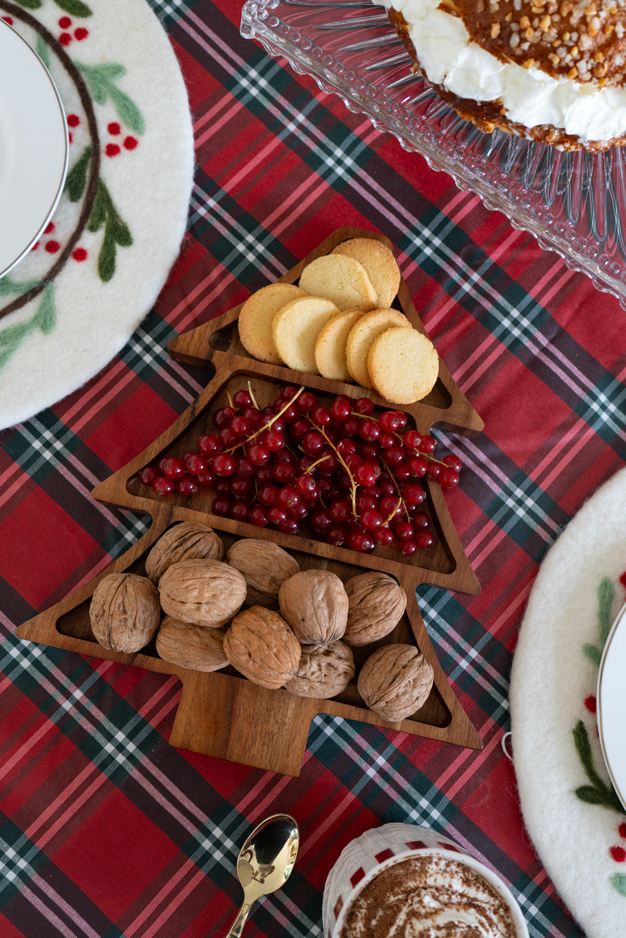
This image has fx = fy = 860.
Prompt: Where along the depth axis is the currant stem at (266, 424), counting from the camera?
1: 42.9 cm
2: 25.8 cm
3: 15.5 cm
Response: 1

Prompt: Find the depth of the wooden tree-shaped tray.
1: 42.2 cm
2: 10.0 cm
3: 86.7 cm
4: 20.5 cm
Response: 1

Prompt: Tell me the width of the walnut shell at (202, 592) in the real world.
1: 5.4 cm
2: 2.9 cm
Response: 2

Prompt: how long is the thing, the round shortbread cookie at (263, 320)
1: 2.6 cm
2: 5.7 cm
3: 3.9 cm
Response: 3

